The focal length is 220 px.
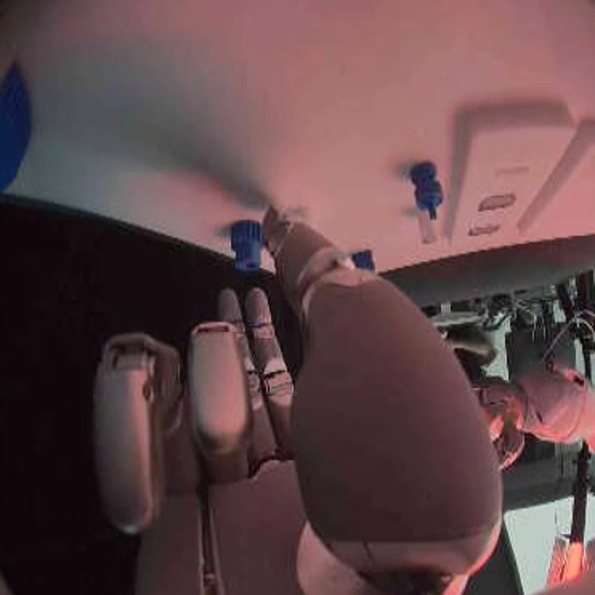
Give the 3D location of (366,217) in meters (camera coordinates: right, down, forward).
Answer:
(0.044, -0.043, 0.136)

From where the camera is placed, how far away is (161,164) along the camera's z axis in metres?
0.079

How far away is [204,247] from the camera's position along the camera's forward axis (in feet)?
0.494

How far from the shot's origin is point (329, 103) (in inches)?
2.57

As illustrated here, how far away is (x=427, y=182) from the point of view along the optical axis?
0.291 feet

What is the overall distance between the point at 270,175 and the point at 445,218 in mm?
118

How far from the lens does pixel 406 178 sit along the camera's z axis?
100mm

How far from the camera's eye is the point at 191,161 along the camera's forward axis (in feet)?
0.269

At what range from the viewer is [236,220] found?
12.8 centimetres

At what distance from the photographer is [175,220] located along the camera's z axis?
0.116 metres

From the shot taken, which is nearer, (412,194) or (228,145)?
(228,145)

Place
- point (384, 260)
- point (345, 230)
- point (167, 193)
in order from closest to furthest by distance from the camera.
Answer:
point (167, 193), point (345, 230), point (384, 260)

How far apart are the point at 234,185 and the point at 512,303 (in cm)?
135.0

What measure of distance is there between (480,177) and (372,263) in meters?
0.111

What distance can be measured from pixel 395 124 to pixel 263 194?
6.9 cm

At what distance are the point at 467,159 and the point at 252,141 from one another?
9.1 cm

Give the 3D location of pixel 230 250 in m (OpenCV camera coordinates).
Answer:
(-0.051, -0.029, 0.161)

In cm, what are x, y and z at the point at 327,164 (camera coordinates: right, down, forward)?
(1.3, -4.9, 9.4)

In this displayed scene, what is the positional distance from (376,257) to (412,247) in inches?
1.42

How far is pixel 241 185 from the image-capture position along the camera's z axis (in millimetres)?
102

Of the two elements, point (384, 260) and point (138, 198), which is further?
point (384, 260)

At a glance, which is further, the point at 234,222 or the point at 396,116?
the point at 234,222

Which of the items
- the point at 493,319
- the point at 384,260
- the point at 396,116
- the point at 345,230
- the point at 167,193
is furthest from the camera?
the point at 493,319
